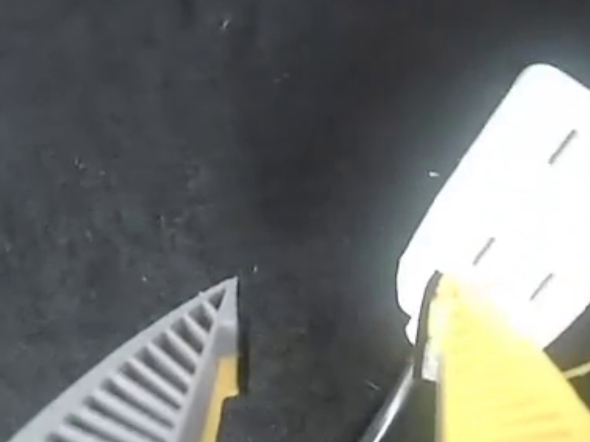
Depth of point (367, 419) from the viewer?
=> Point (367, 419) sits about 15.3cm away.
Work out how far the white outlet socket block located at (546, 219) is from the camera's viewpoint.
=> 12.6cm, roughly.
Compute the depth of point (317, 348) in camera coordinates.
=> Estimated at 14.8cm.
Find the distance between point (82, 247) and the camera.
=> Maybe 14.2cm.
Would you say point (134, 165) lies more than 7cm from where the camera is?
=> Yes.
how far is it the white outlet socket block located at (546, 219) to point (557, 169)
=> I get 0.9cm.
